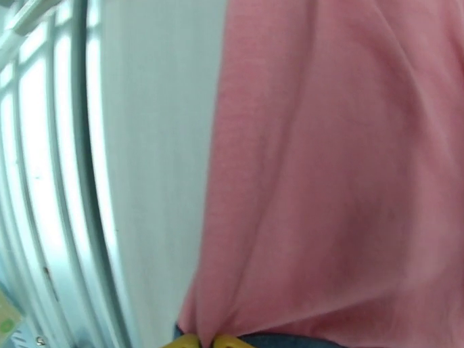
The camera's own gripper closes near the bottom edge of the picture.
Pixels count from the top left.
* **TCP lateral offset to the cloth @ 348,166:** right: 6.6 centimeters
* **the cloth @ 348,166 approach depth from the jaw tips:** 6.6 centimeters
* **Aim at the cloth @ 348,166 image vertical direction:** up
